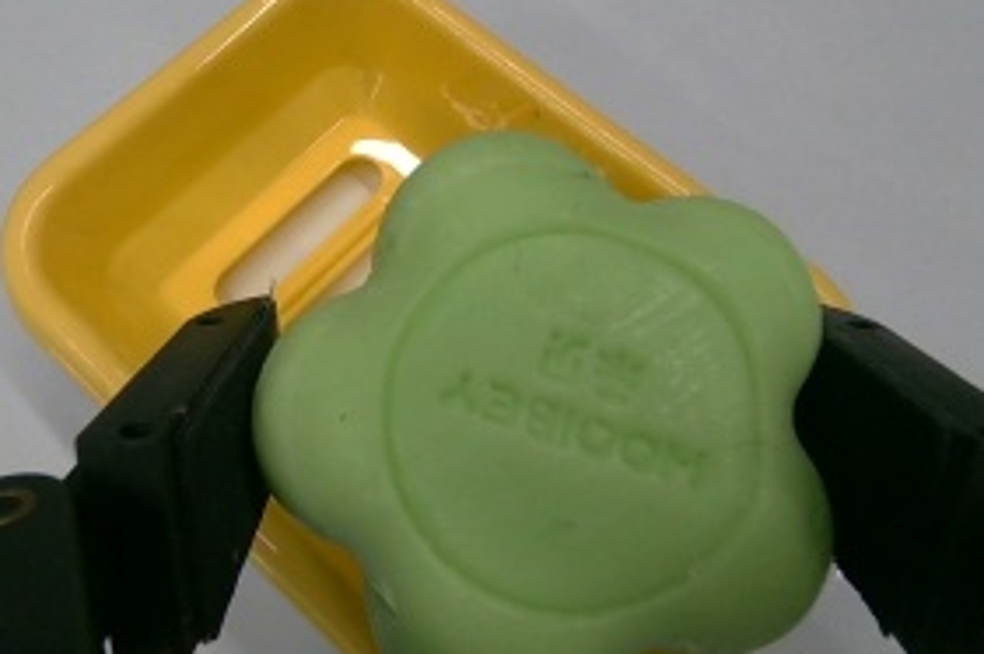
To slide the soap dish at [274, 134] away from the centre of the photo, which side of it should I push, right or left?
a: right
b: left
a
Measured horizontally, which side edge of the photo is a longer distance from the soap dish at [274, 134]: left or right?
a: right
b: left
a
